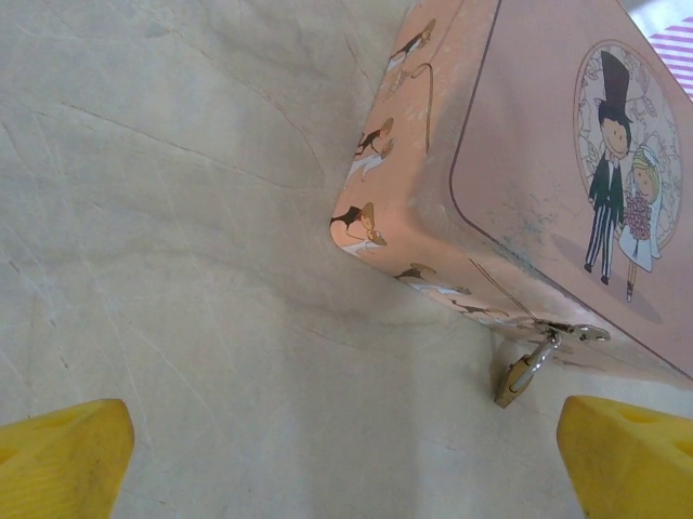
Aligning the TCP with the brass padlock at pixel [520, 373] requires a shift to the right.
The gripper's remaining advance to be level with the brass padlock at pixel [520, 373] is 13.2 centimeters.
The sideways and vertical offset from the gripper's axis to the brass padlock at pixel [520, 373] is 10.9 centimeters right and 10.2 centimeters down.
